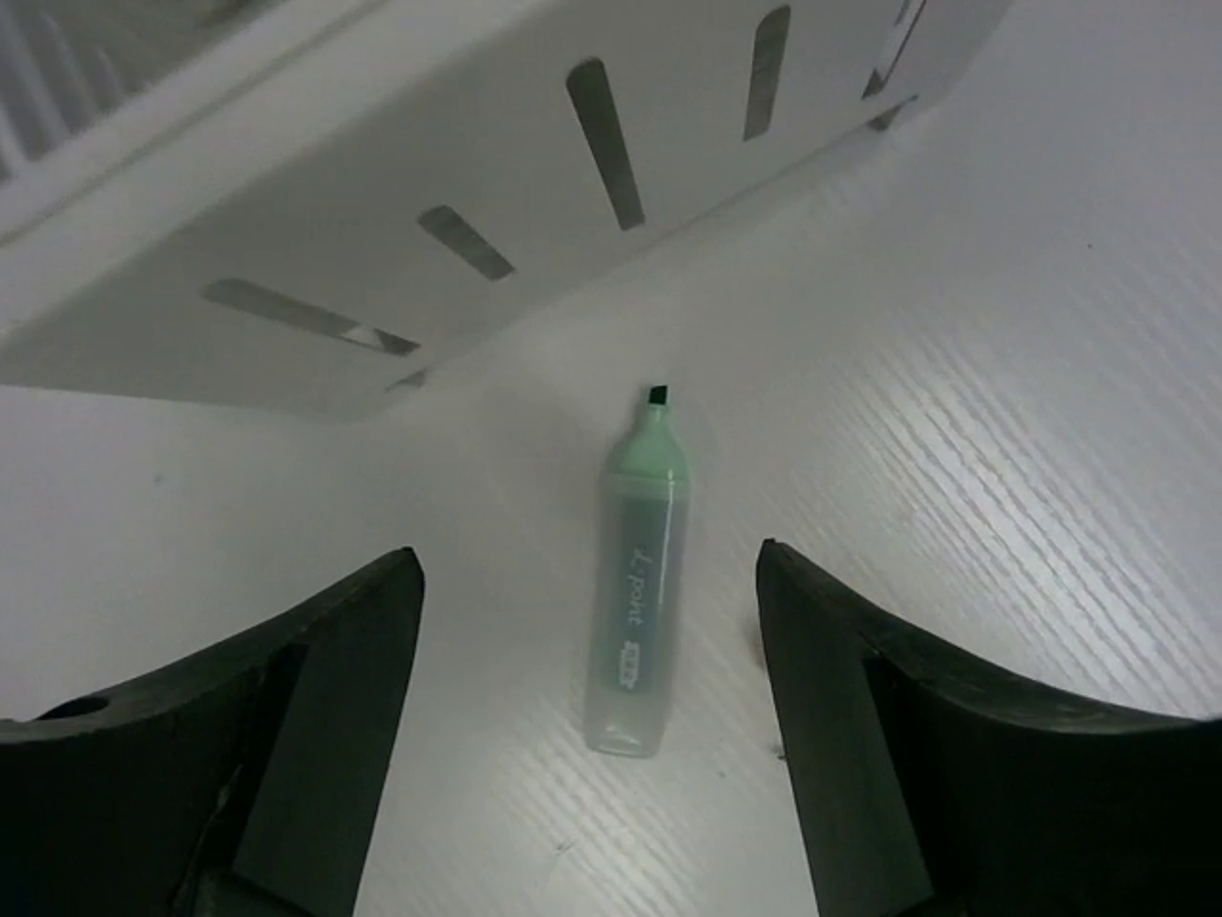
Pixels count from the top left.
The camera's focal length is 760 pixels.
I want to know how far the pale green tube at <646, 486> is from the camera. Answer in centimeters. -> 21.0 cm.
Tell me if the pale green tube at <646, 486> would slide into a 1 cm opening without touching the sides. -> No.
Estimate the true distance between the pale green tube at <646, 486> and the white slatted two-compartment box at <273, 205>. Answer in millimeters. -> 129 mm.
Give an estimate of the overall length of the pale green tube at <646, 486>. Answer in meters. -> 0.106 m.
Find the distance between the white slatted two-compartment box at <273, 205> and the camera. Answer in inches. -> 3.9 in.
